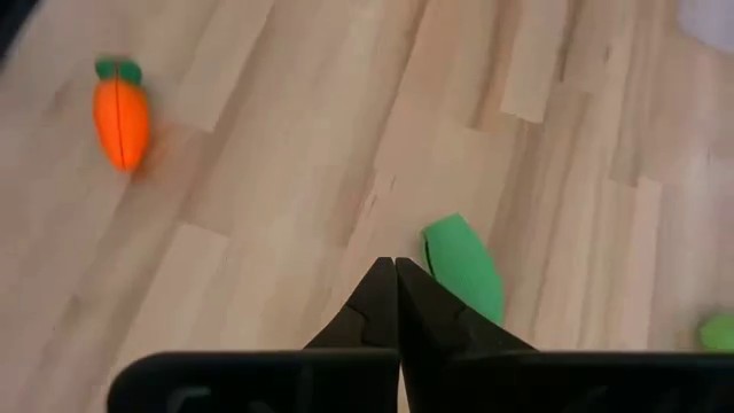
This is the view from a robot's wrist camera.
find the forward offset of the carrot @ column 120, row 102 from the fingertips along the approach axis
0.194 m in the pointing direction.
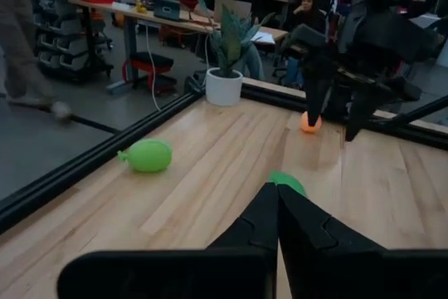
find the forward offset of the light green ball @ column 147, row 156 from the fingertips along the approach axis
0.301 m in the pointing direction.
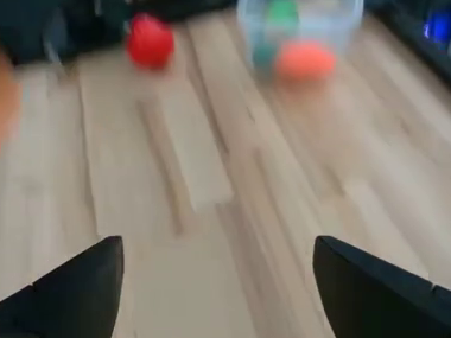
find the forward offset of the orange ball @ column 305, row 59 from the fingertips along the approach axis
0.339 m in the pointing direction.
